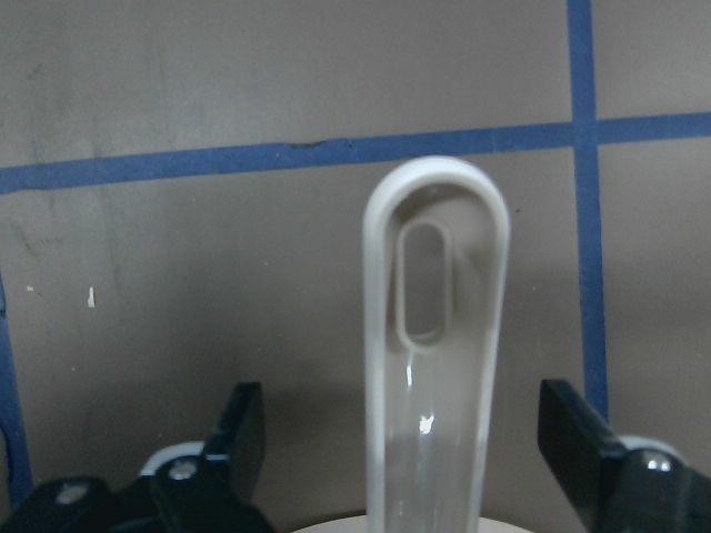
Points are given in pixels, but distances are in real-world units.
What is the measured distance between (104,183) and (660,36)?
224 millimetres

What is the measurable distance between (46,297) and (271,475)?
114 mm

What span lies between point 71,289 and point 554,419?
0.179 metres

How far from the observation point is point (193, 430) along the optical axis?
209 millimetres

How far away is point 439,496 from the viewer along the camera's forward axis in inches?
8.52

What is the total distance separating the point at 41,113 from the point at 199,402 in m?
0.126

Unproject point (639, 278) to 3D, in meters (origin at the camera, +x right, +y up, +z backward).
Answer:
(0.112, -0.005, -0.212)

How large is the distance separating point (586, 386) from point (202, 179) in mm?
176

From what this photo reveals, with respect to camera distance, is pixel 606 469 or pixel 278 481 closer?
pixel 606 469

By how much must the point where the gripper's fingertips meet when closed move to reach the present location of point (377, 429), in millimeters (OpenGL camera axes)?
(-6, -29, -53)

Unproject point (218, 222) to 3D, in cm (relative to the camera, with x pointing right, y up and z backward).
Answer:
(-5.7, 1.7, -20.2)

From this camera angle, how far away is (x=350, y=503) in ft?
0.705

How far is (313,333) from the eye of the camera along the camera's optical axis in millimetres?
208

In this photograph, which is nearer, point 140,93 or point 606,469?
point 606,469

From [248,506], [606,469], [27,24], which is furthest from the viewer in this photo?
[27,24]

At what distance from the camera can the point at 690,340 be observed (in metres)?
0.215

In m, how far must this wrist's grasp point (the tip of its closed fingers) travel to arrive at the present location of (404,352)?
0.051

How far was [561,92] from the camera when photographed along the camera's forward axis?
0.204 meters

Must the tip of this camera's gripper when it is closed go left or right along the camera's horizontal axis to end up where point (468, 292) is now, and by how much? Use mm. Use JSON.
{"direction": "right", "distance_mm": 30}

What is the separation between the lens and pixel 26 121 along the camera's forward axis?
195 millimetres

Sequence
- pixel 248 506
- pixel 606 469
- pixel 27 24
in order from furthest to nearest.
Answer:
pixel 27 24 → pixel 606 469 → pixel 248 506

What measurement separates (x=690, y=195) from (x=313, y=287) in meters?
0.157

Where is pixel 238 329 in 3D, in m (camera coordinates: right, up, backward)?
(-0.050, -0.025, -0.206)

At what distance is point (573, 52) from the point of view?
203mm

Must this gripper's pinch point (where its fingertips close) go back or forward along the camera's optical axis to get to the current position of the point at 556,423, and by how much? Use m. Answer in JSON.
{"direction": "back", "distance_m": 0.026}

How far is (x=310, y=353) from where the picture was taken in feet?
0.684

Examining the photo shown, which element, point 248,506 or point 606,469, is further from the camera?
point 606,469
